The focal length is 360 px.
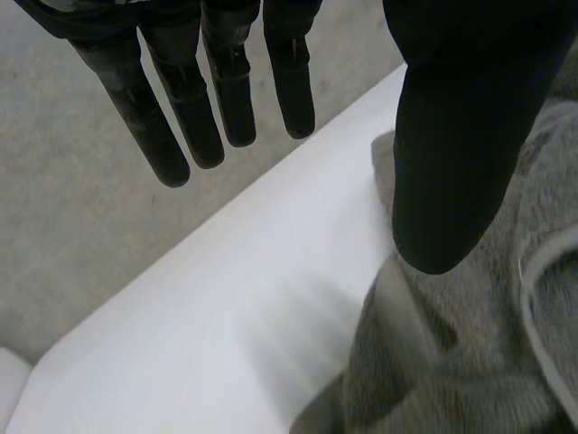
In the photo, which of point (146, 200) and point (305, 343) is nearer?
point (305, 343)

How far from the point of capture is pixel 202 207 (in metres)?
0.700

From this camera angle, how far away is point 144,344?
0.441 m

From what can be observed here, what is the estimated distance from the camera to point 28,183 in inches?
22.69

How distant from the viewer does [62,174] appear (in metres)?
0.593

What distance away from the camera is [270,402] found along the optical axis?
256 mm

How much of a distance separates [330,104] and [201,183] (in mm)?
325

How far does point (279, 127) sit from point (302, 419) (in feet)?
1.951

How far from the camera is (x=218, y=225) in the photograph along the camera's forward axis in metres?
0.639

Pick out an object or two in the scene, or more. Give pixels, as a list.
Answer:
- towel (470, 363)

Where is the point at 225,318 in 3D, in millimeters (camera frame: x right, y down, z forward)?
(-70, 107, 382)

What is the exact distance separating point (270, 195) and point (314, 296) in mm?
311

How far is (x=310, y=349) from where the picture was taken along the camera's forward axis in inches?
10.91

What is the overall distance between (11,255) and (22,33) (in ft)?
1.150

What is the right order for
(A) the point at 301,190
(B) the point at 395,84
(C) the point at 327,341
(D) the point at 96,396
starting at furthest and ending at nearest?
(B) the point at 395,84
(A) the point at 301,190
(D) the point at 96,396
(C) the point at 327,341

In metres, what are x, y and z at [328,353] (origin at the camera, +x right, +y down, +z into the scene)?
(0.029, 0.100, 0.266)

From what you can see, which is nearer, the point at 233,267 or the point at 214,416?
the point at 214,416

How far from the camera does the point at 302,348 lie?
28.2cm
